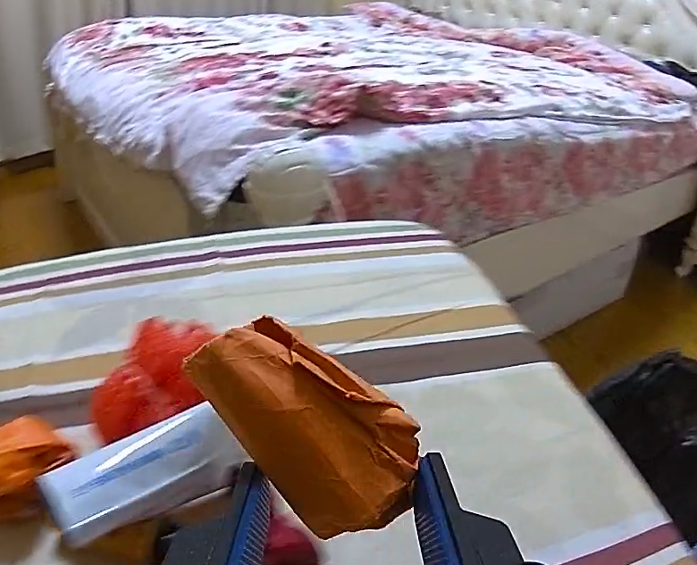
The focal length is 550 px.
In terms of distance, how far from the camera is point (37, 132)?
241.2 cm

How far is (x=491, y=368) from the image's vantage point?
0.979ft

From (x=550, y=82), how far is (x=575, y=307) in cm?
60.0

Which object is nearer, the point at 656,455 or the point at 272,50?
the point at 656,455

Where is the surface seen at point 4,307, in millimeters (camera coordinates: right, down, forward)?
(-244, 12, 335)

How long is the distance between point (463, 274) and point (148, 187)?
797 mm

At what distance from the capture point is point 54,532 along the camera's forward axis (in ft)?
0.62

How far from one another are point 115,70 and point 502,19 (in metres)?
1.95

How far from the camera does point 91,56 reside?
1.42 meters

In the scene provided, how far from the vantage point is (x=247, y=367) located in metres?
0.10

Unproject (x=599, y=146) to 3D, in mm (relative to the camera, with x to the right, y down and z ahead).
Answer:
(517, -292, 1033)

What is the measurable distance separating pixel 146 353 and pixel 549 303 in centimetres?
122.2

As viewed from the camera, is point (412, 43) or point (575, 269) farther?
point (412, 43)

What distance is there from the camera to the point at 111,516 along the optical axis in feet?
0.52

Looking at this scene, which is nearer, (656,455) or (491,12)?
(656,455)

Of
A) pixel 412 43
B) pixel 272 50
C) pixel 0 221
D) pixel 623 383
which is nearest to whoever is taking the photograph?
pixel 623 383

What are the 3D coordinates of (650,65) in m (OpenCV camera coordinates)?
(1.088, -0.816, 1.665)

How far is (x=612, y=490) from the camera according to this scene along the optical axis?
22.5cm

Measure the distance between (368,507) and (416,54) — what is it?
142.6cm

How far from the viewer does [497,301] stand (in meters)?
0.36

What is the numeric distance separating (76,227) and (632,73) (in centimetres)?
202.0

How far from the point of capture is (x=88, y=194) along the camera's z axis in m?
1.73

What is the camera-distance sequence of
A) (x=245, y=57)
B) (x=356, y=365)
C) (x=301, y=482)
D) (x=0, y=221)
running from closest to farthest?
(x=301, y=482) → (x=356, y=365) → (x=245, y=57) → (x=0, y=221)
